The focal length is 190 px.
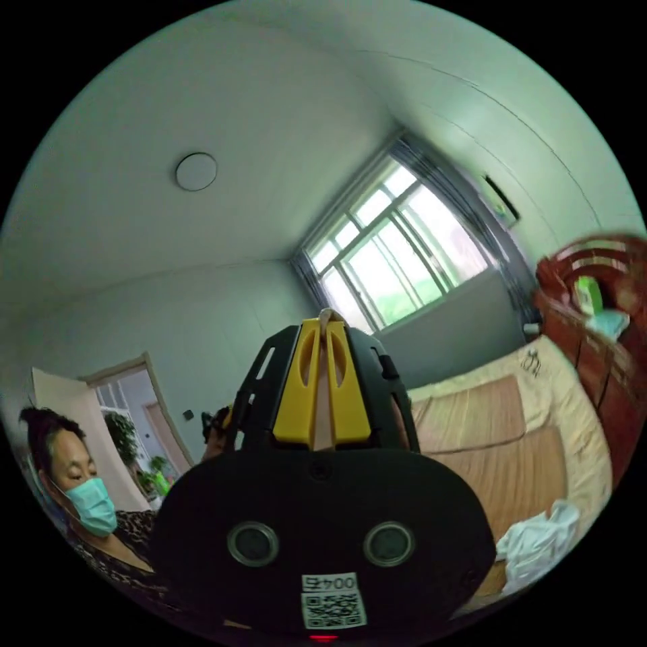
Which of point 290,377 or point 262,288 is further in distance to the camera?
point 262,288

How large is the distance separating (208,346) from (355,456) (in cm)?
250.8

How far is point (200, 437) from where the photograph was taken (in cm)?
155.7

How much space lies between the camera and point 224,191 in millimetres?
1570

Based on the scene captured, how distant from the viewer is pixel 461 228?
1.616m

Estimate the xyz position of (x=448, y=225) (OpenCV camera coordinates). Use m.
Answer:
(1.428, -1.179, 1.714)

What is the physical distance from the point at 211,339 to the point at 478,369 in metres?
2.898

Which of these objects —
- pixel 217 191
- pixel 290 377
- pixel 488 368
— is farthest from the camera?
pixel 217 191

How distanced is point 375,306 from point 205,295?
2524 millimetres

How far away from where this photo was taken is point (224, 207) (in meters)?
1.782

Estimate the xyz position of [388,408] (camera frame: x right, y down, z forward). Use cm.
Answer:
(2.5, 3.1, 6.7)

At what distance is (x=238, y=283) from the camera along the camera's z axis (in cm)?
273.1

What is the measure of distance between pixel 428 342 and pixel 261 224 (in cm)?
276.0

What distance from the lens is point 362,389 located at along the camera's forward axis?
0.244 feet

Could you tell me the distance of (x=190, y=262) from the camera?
2285 millimetres

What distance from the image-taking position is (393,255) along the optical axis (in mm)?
2380

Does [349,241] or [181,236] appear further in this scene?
[349,241]

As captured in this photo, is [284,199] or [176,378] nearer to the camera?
[176,378]

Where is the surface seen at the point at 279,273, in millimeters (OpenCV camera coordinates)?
(-823, -968, 3261)

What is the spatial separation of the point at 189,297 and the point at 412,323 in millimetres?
3011

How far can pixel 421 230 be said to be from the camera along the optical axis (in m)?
1.964

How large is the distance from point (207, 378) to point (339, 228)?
287.1 cm

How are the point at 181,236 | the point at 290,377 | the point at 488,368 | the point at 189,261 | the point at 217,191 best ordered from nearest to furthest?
the point at 290,377 → the point at 488,368 → the point at 217,191 → the point at 181,236 → the point at 189,261
